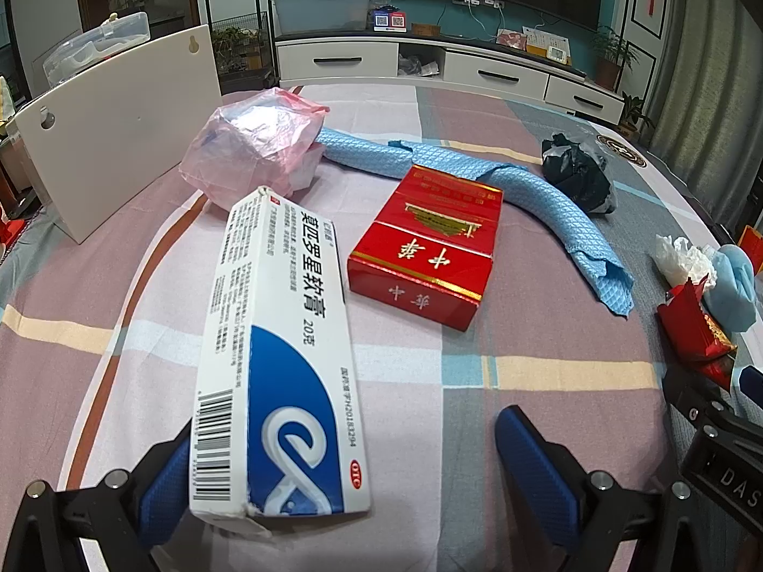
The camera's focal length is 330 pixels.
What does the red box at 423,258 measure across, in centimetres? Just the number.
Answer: 5.5
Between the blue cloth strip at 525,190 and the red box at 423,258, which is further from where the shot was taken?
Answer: blue cloth strip
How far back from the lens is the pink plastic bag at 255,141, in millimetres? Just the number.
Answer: 151
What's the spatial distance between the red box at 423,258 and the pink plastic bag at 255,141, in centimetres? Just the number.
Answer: 10.7
